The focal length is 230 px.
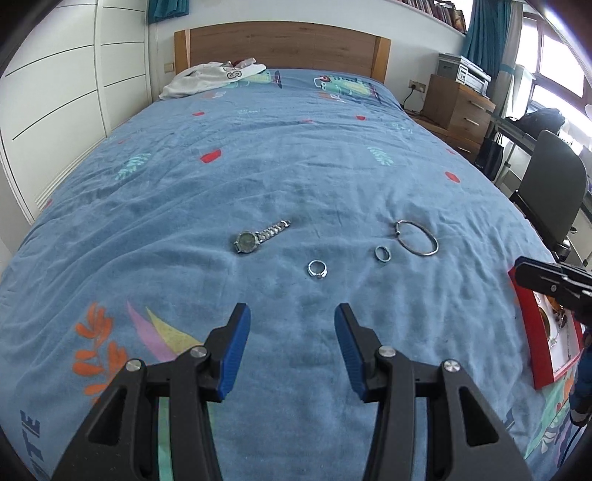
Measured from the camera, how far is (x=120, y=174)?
33.9cm

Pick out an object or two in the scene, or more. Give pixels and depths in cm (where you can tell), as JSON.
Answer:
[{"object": "watch", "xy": [258, 235], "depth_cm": 25.0}, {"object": "bangle", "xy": [417, 236]}, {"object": "blue bed", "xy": [296, 166], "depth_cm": 35.2}, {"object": "stone ring", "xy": [318, 269]}, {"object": "plain ring", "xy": [382, 254]}]

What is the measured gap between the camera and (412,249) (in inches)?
10.02

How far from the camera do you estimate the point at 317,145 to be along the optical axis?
43.0cm

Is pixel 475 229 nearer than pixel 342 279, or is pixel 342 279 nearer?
pixel 342 279

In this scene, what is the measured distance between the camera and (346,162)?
387mm

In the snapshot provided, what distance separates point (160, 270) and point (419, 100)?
85.50 inches

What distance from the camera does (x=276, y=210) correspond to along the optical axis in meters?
0.279

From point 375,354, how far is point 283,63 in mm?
1734

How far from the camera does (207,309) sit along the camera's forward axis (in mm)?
190

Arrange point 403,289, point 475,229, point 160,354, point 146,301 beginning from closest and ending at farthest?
point 160,354 < point 146,301 < point 403,289 < point 475,229

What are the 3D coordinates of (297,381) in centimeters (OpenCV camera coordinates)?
(0.3, 10.5, 15.9)

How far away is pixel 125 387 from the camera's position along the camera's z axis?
5.1 cm

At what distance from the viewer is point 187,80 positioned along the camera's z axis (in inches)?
36.26

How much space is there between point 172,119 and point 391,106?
1114 mm

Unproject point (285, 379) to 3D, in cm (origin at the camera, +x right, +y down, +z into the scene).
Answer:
(-0.6, 10.3, 15.9)

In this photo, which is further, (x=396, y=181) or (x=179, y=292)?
(x=396, y=181)

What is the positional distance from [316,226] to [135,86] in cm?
176.8
